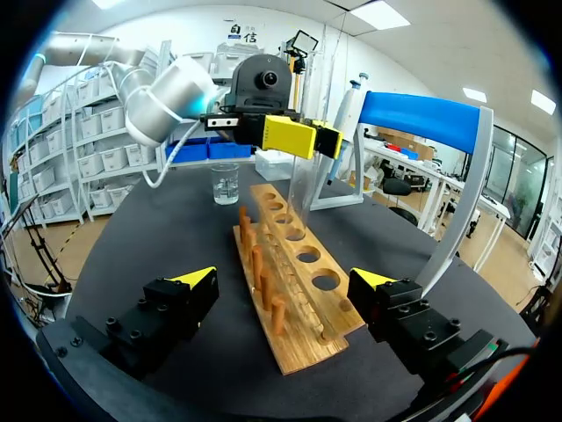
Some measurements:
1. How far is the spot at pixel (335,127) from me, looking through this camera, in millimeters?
349mm, roughly.
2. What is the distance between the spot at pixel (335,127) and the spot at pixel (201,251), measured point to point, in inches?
Best guess: 13.4in.
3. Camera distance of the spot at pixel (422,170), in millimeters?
About 1354mm.
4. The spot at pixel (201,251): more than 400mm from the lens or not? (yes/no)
No.
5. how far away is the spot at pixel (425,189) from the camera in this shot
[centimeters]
It's 310.0cm away.
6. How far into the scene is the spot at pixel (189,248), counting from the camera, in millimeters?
I'd say 263mm.
